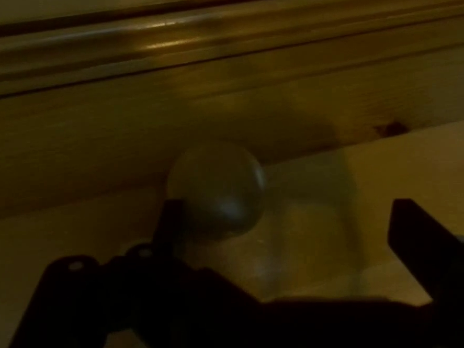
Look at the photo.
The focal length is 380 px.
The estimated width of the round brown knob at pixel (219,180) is 4.2 cm.
